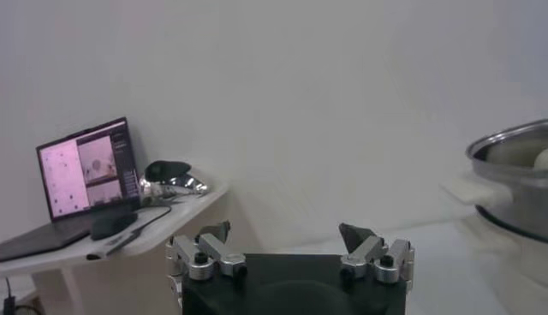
Along the viewing direction, how far away is the laptop at (86, 167), in m? Reply in plain English.
The z-distance from the camera to the laptop at (86, 167) is 0.865 m.
am i right that the surface at (86, 110) is further from camera than the surface at (276, 80)
Answer yes or no.
yes
I need to know which of the surface at (458, 19) and the surface at (20, 68) is farther from the camera. Reply in plain English.
Of the surface at (458, 19) and the surface at (20, 68), the one sitting further away is the surface at (20, 68).
Checking: how far is the surface at (388, 149) from my camera right now, in m? Reply in plain English.
The image puts the surface at (388, 149) at a depth of 0.670 m.
Is the surface at (166, 20) more than 0.54 m from where the picture was taken? Answer yes or no.
yes
Give the depth of the surface at (179, 45) relative to the camera. Give it in m. Reply in plain English.
The surface at (179, 45) has a depth from the camera of 0.765 m.
